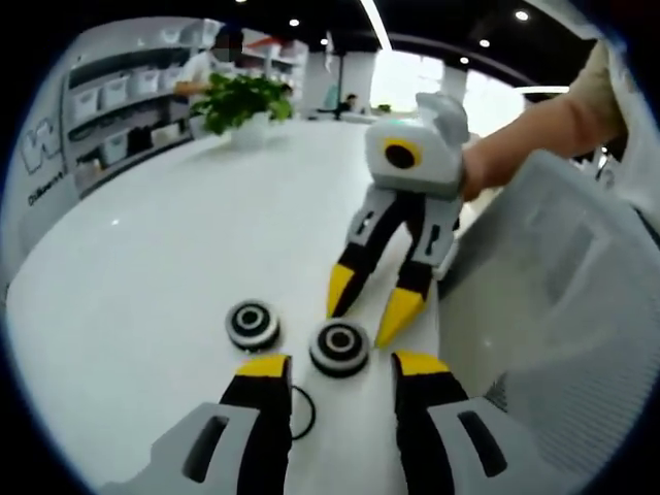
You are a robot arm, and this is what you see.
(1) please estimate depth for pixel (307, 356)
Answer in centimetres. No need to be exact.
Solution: 15 cm
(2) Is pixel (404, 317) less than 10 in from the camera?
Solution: Yes
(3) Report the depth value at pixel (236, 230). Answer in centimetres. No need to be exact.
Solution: 27 cm
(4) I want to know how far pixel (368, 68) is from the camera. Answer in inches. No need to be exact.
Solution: 139 in
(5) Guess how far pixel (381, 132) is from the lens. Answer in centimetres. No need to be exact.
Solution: 14 cm
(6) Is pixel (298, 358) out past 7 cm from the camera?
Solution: Yes
